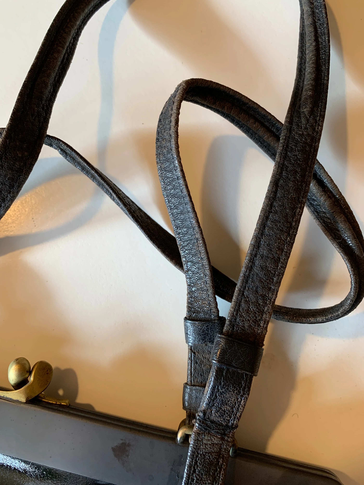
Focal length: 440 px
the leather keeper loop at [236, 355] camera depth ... 168 millimeters
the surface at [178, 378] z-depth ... 196 millimeters
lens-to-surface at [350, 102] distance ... 202 millimeters
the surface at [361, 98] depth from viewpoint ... 201 millimeters
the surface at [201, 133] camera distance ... 206 millimeters
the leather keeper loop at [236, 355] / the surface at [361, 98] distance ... 131 millimeters
